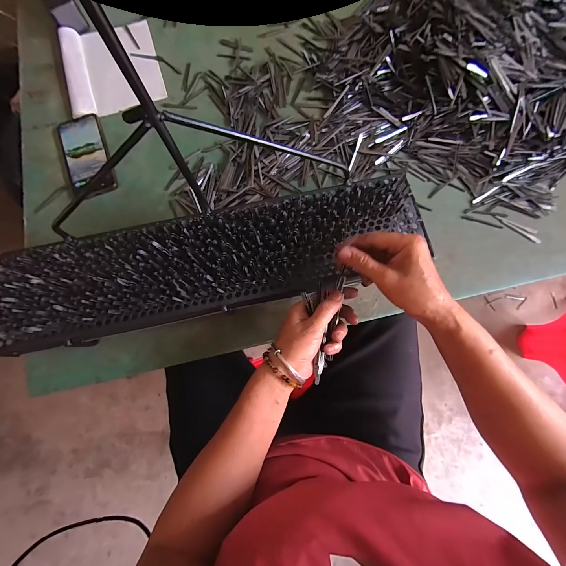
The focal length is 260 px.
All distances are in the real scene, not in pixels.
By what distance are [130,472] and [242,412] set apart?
0.965 m

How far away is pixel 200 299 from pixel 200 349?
3.53 inches

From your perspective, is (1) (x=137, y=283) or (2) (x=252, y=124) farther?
(2) (x=252, y=124)

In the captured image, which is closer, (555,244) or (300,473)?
(300,473)

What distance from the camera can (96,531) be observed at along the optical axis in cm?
93.8

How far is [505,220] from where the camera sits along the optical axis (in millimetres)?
441

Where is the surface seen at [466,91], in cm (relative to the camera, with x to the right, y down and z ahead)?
(30.9, -32.3, 44.0)

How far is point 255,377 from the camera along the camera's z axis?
0.974ft

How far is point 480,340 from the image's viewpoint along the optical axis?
0.850ft

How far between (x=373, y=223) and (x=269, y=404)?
0.915 feet

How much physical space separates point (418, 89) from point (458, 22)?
94mm

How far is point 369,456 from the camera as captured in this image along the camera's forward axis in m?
0.341

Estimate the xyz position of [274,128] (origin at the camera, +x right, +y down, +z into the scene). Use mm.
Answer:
(-16, -284, 479)

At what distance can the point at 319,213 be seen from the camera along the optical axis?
368 mm

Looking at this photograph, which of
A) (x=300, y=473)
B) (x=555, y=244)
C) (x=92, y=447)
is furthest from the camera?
(x=92, y=447)

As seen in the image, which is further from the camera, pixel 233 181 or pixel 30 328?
pixel 233 181

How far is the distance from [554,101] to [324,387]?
614mm

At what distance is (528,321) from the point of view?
1.003m

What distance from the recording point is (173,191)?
46.0 cm

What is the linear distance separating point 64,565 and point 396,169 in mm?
1587

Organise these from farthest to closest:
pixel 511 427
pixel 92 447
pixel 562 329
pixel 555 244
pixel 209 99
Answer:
pixel 92 447 → pixel 562 329 → pixel 209 99 → pixel 555 244 → pixel 511 427

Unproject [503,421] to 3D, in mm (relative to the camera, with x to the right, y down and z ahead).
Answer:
(233, 147, 275)

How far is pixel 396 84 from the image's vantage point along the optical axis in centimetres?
48.4
